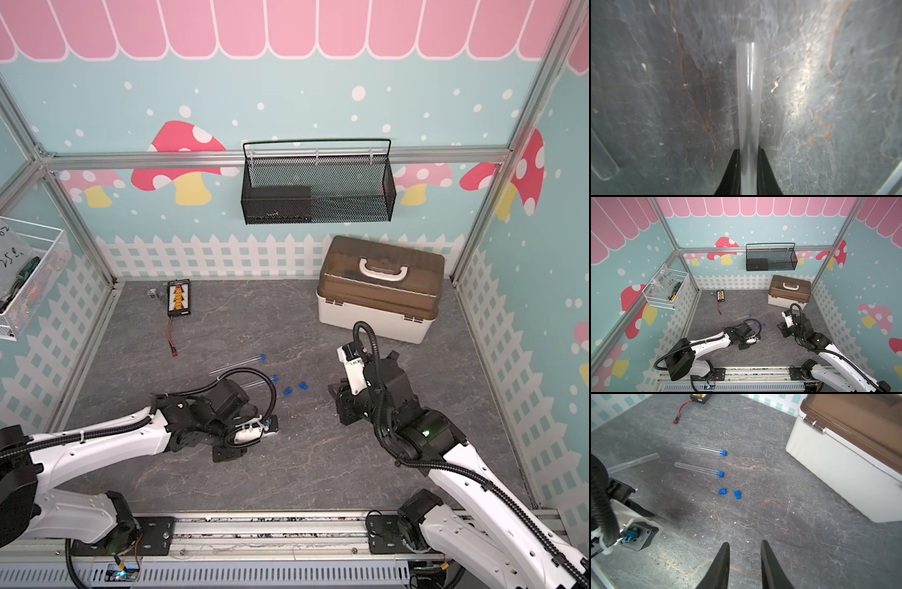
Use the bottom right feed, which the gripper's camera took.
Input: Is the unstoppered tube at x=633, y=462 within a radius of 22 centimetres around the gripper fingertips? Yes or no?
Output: No
